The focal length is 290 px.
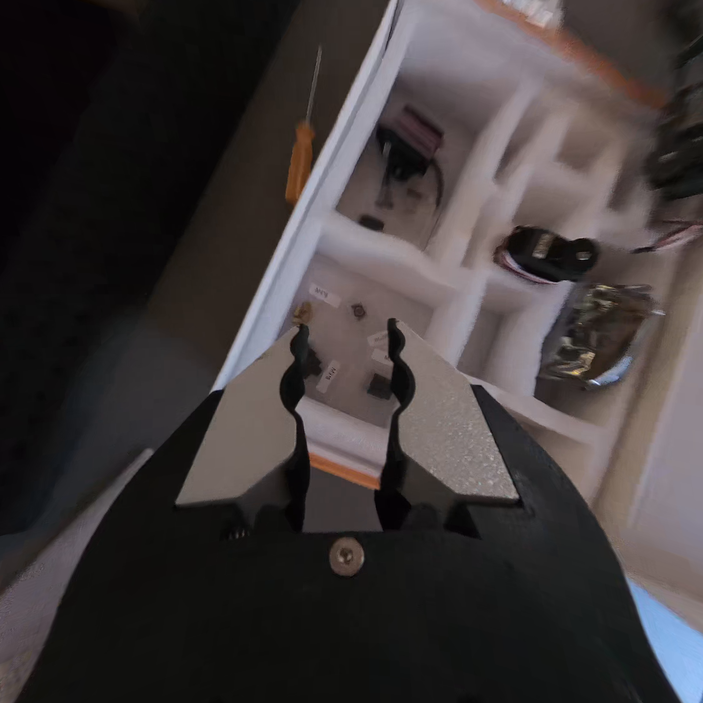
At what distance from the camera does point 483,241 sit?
0.706ft

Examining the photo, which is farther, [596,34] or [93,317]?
[596,34]

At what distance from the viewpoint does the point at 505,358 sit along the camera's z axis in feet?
0.718

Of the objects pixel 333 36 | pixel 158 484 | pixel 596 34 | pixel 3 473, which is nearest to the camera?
pixel 158 484

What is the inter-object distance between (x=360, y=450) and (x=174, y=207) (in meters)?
0.240

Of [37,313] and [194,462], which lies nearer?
[194,462]

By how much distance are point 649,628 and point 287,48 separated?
668mm

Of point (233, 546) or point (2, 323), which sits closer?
point (233, 546)

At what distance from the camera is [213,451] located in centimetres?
7.3

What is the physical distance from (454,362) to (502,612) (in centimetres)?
17.3

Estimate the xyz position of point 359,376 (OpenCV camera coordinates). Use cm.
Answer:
(0.7, 2.2, 25.9)

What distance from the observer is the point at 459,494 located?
0.208ft

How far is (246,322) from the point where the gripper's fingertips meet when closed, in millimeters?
68

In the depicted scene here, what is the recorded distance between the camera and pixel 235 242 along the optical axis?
0.841 ft

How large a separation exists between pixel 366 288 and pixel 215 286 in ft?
0.429

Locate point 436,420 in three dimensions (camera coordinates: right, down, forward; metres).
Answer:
(0.023, 0.019, 0.081)

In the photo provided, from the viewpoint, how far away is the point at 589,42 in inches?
12.05

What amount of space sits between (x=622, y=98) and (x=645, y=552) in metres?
0.330

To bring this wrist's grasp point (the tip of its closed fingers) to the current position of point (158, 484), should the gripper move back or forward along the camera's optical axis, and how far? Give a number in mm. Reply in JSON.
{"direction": "back", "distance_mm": 88}

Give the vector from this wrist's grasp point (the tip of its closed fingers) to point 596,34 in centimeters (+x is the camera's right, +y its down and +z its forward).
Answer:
(25.6, -31.7, 15.4)

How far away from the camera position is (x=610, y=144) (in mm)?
226

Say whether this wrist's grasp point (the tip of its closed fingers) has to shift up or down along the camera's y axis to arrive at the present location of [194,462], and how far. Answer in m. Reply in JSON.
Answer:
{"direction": "down", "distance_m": 0.040}

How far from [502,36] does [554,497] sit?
0.987 feet

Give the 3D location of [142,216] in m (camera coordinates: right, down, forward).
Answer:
(-0.163, -0.106, 0.231)

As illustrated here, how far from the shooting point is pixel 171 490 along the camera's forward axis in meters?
0.065

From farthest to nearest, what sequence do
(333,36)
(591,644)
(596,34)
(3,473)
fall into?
(596,34), (333,36), (3,473), (591,644)

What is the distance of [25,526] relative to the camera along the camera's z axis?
228 millimetres
